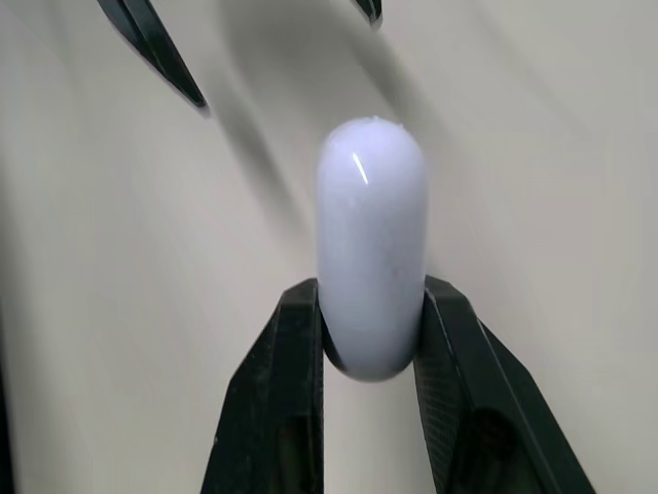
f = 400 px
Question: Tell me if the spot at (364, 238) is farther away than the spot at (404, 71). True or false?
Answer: false

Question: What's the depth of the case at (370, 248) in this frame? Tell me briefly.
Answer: Looks like 6.9cm.

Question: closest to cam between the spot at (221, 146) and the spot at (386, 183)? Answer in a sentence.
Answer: The spot at (386, 183) is nearer.

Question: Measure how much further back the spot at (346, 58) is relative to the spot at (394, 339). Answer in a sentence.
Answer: I'd say 16.0cm.

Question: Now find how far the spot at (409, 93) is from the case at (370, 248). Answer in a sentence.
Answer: It's about 18.1cm.

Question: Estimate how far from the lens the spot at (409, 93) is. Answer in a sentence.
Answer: It's 22.5cm away.

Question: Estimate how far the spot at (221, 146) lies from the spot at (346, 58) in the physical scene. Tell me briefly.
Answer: 8.8cm or so.

